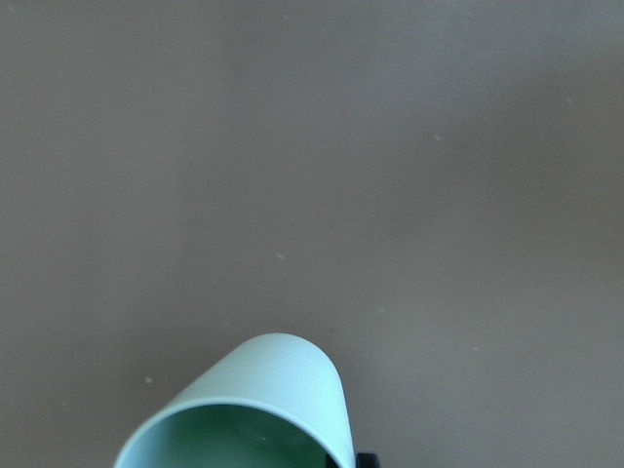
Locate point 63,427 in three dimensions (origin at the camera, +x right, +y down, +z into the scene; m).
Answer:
(-0.131, 0.103, 0.236)

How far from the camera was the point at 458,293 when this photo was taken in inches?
8.35

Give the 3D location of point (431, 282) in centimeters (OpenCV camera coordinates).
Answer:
(5.6, 2.3, 21.3)

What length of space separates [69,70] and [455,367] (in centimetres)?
23.5

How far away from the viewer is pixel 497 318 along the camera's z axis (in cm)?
21.2

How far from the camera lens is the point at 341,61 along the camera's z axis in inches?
8.15

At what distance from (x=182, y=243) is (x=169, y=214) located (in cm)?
1.5

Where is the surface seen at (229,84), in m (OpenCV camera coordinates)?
(-0.039, -0.070, 0.212)

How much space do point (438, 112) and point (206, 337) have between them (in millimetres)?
155

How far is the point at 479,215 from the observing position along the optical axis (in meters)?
0.208

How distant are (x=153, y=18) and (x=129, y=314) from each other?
5.69 inches

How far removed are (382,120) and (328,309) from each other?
0.093 metres

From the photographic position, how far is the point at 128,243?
22.4cm

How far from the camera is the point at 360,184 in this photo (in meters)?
0.212

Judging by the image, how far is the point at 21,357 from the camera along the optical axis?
0.770 ft

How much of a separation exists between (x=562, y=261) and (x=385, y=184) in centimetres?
8.8

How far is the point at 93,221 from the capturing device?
0.224 m

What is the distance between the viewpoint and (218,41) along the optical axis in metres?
0.211
